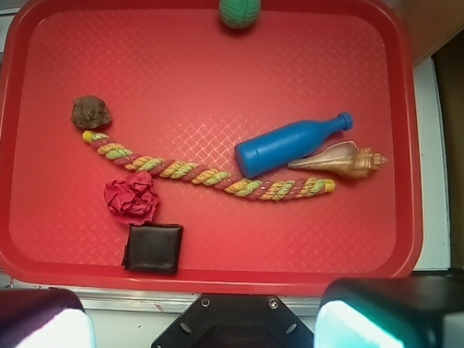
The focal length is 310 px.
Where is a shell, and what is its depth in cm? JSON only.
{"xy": [339, 161], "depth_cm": 27.9}
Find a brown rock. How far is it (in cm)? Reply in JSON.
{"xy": [89, 111], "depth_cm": 29.4}
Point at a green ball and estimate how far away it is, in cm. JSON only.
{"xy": [238, 5], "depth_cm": 28.7}
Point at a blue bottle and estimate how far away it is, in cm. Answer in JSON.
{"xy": [292, 144], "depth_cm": 27.5}
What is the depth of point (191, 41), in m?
0.315
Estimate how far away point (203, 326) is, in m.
0.263
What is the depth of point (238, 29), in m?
0.314
